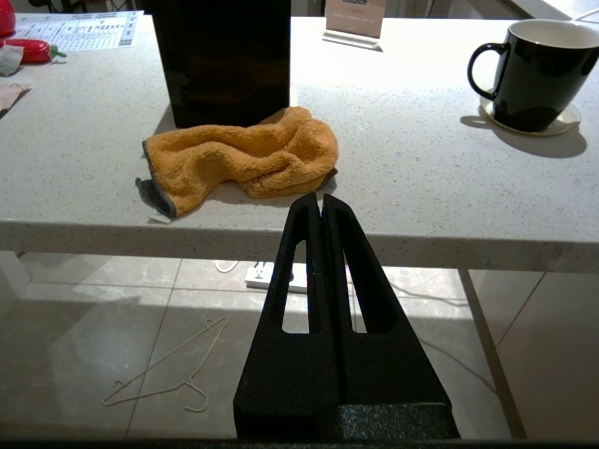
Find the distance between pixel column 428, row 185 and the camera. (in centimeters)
38.4 centimeters
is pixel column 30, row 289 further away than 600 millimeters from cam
Yes
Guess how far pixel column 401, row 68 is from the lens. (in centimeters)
58.9 centimeters
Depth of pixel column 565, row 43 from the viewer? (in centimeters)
44.4 centimeters
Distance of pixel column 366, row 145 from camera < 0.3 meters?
No
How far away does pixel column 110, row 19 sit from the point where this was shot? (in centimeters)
73.0 centimeters
